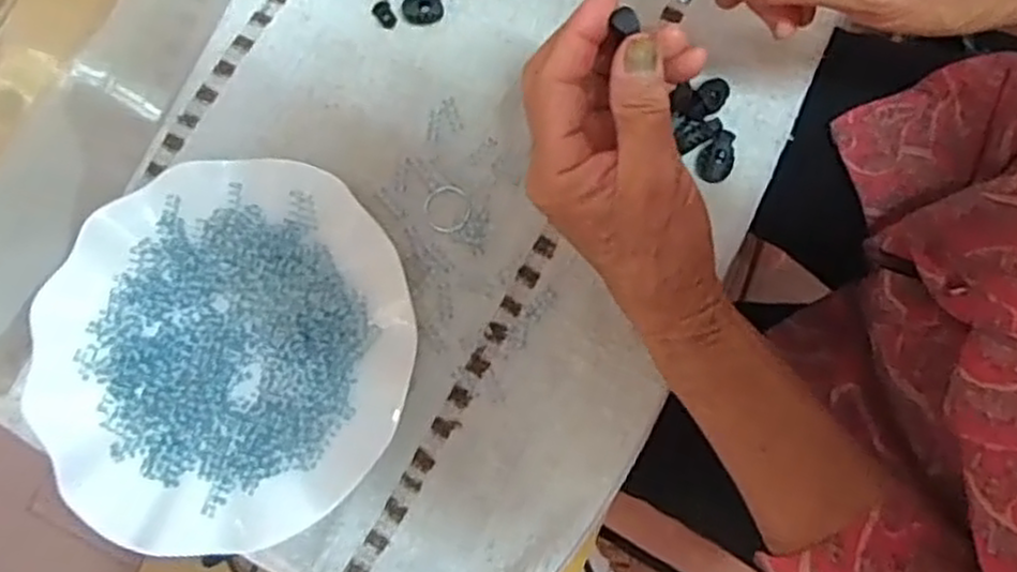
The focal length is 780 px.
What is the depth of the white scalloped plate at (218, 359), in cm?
39.4
